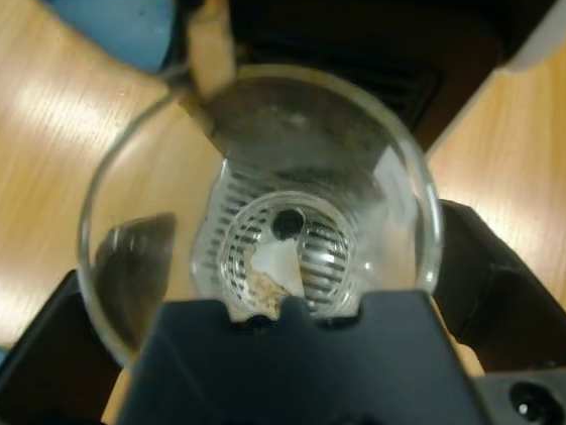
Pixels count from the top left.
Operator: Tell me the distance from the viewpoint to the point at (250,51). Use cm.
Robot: 7.3 centimeters
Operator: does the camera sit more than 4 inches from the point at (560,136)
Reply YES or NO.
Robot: YES
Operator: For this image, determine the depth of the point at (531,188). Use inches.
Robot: 6.4 inches
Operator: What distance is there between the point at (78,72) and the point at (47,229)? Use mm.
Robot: 113 millimeters
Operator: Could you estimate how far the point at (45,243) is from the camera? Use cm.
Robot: 18.5 centimeters
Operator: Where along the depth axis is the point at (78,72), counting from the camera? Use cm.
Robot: 21.9 centimeters
